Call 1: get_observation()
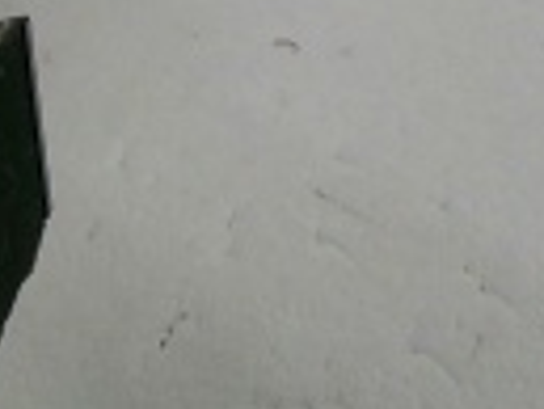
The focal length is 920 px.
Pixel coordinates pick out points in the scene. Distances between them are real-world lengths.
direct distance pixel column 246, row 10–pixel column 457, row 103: 5.8cm
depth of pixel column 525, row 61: 21.6cm
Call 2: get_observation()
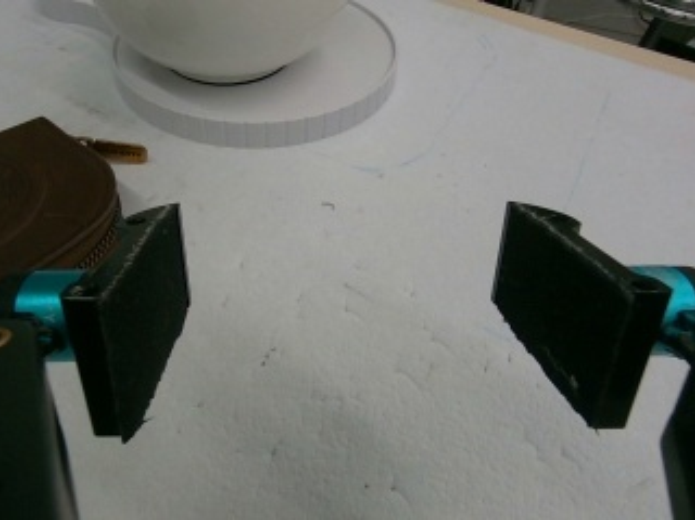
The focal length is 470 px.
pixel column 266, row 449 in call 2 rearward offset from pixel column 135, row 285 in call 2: 6.4cm
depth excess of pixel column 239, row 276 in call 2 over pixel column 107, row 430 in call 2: 11.0cm
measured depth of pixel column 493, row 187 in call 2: 23.3cm
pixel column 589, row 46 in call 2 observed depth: 33.7cm
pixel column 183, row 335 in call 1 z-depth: 17.4cm
